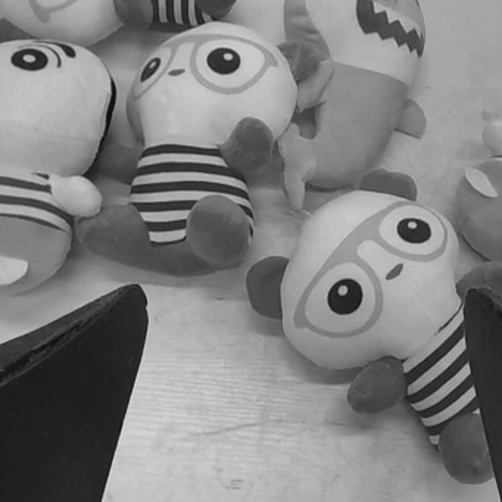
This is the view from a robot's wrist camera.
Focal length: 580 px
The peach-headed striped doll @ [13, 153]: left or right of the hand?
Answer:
Left.
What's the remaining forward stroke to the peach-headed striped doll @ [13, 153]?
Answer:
17.2 cm.
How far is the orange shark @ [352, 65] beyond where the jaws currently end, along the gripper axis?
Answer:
28.3 cm.
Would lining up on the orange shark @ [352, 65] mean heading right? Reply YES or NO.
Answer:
YES.
